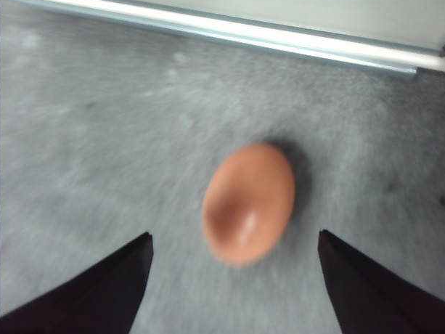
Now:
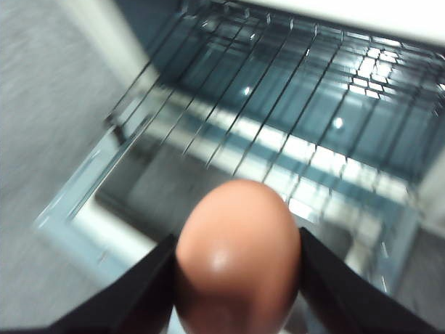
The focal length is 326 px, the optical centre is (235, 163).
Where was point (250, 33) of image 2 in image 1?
out of view
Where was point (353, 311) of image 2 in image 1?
on the gripper
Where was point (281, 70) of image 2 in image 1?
out of view
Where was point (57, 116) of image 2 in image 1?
out of view
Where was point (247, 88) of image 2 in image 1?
out of view
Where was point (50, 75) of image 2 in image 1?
out of view
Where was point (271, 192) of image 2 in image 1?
moved
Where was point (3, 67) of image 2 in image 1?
out of view
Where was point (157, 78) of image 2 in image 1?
out of view
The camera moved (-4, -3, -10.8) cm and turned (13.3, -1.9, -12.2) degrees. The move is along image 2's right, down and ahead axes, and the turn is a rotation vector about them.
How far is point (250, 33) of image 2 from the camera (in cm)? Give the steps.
Same point in image 1: out of view, so can't triangulate
Depth by eye ~ 37.7 cm
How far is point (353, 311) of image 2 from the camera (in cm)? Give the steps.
Same point in image 1: it moves with the camera, so can't triangulate
Depth by eye ~ 7.1 cm
